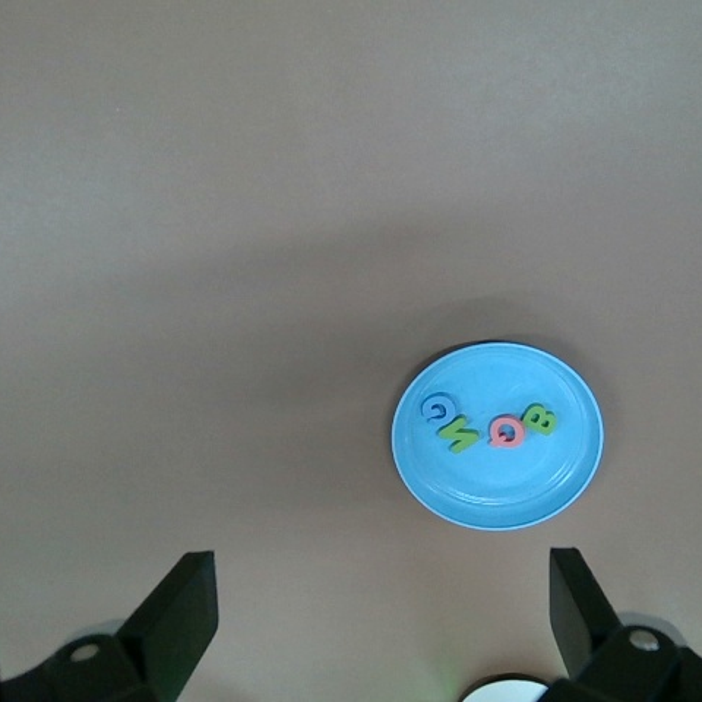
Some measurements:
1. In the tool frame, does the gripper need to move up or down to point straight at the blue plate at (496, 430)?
down
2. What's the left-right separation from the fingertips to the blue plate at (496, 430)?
right: 8.8 cm
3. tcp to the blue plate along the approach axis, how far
about 37.6 cm
